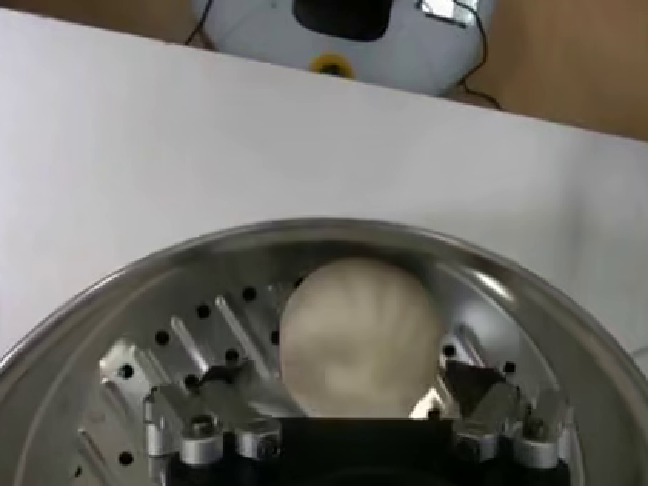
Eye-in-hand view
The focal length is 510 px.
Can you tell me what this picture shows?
A black and silver gripper reaches over a pale, round bun-like item in a shiny, perforated metal pan on a white table.
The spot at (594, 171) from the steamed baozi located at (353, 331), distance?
12.4 in
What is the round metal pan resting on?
A white tabletop
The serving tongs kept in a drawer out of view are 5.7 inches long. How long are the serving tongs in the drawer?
The serving tongs are 5.7 inches long.
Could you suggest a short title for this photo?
Gripper over a metal steamer
